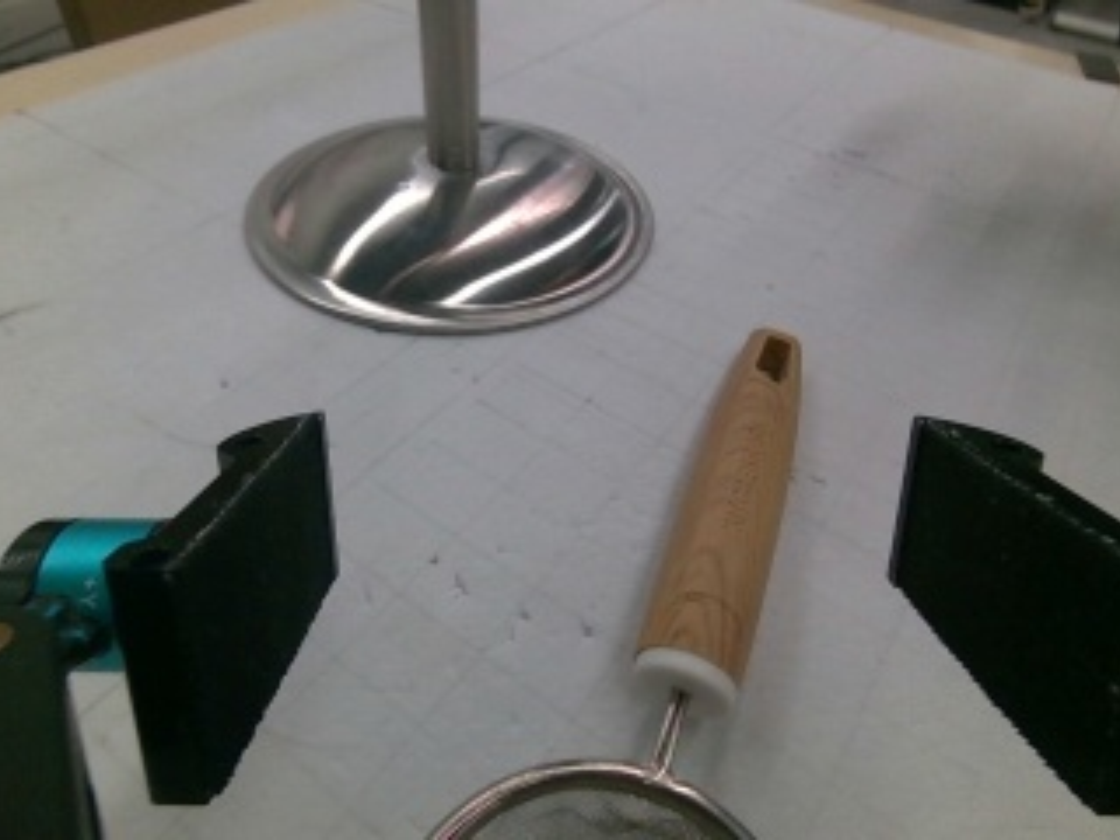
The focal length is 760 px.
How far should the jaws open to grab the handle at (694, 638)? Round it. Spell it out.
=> Two centimetres.
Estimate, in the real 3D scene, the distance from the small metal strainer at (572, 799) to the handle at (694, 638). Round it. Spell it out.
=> Four centimetres.
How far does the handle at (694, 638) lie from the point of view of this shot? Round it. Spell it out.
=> Fourteen centimetres.
